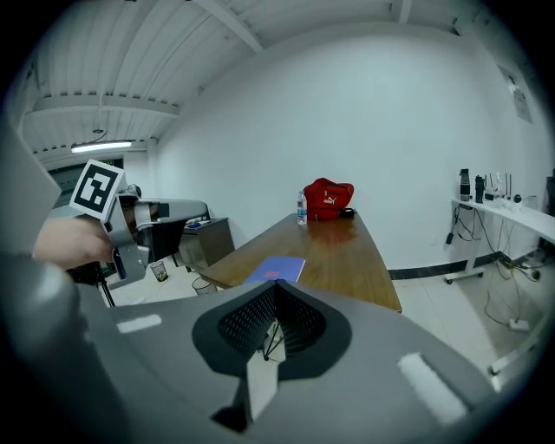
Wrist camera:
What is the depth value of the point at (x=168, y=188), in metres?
2.285m

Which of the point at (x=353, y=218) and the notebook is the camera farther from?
The point at (x=353, y=218)

